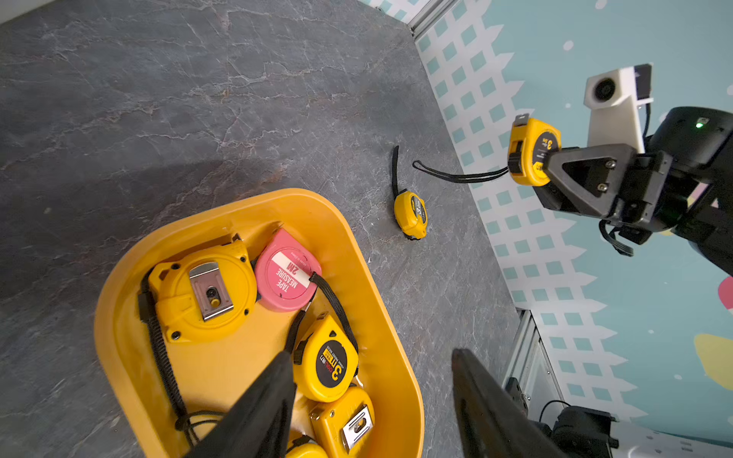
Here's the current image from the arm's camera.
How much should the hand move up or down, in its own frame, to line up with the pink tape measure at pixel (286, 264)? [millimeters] The TCP, moving up or down in the gripper frame to center on the pink tape measure at pixel (286, 264), needs to go 45 millimeters down.
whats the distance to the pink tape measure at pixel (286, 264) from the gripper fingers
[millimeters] It measures 150 millimeters.
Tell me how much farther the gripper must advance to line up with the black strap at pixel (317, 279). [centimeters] Roughly 11.9 centimeters.
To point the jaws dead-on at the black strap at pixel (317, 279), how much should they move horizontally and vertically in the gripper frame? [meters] In the end effector's frame, pointing the fingers straight at the black strap at pixel (317, 279) calls for a shift of 0.047 meters left and 0.057 meters down.
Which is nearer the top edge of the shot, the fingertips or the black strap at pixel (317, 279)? The black strap at pixel (317, 279) is closer to the top edge than the fingertips.
